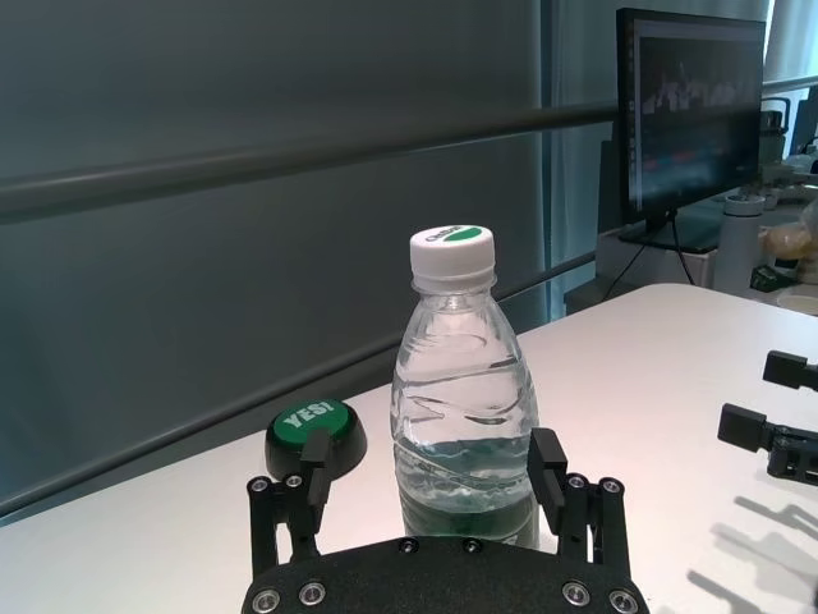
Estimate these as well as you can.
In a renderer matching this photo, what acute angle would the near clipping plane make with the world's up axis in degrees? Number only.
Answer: 22
